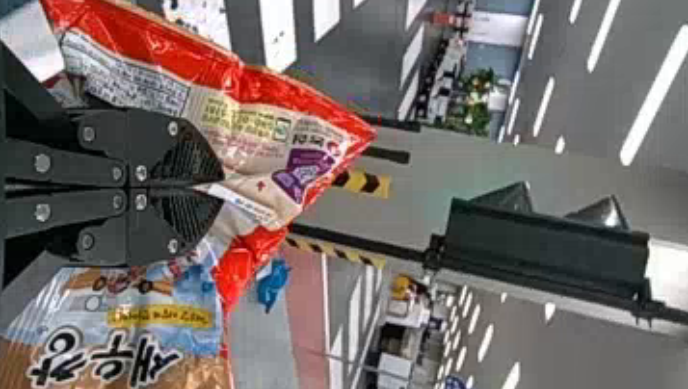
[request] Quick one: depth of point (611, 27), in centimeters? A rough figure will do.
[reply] Point (611, 27) sits about 500cm away.
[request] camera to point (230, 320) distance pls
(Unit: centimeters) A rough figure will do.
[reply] Depth: 263cm.
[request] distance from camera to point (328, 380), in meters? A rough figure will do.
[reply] Estimated at 6.10m.
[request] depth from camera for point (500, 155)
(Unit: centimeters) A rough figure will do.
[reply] Close to 273cm.
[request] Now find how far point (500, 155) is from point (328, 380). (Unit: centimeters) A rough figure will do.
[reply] Estimated: 465cm.
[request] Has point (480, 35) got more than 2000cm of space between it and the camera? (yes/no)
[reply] no
